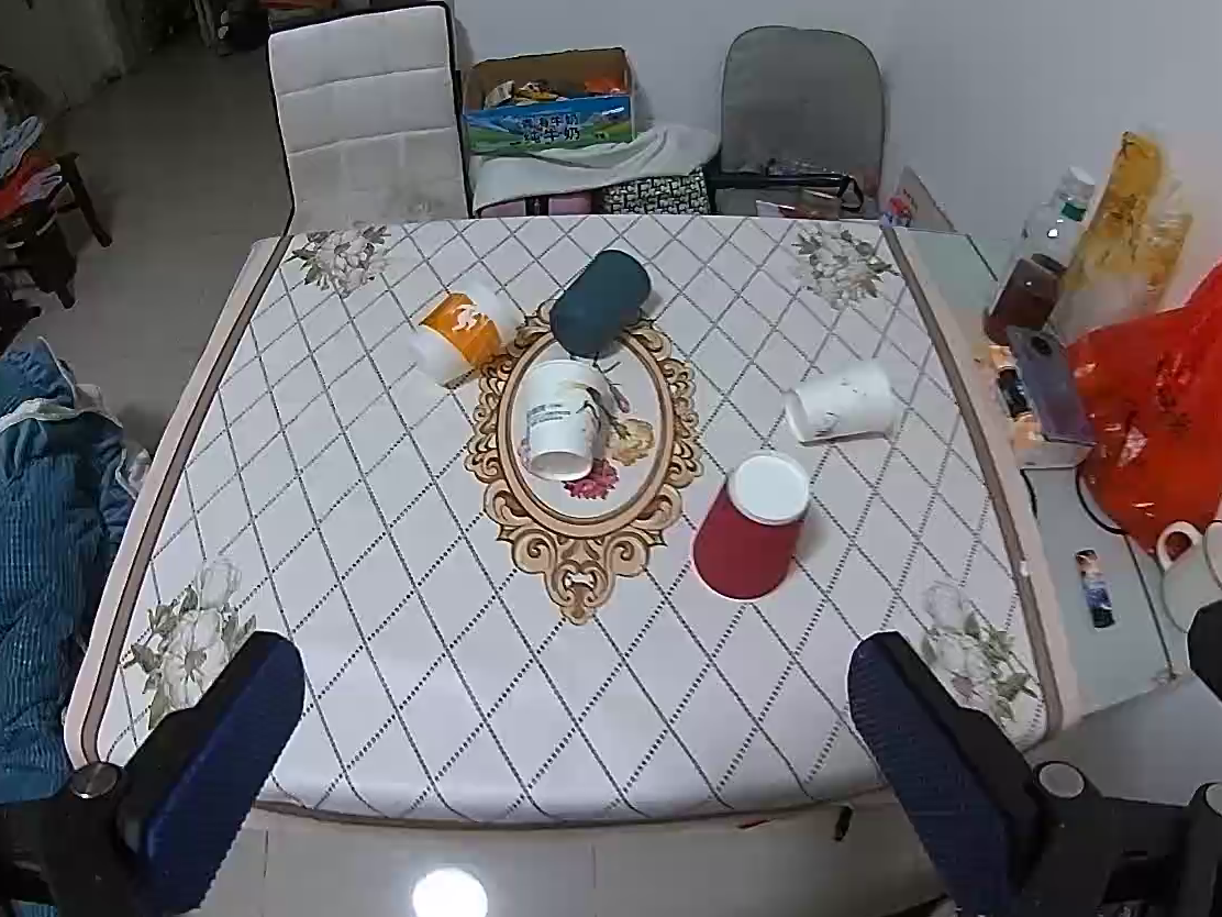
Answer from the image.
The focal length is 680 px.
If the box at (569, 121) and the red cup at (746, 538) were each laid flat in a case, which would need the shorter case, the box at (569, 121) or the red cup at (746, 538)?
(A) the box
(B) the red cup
B
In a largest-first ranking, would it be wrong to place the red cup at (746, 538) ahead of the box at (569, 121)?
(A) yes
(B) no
A
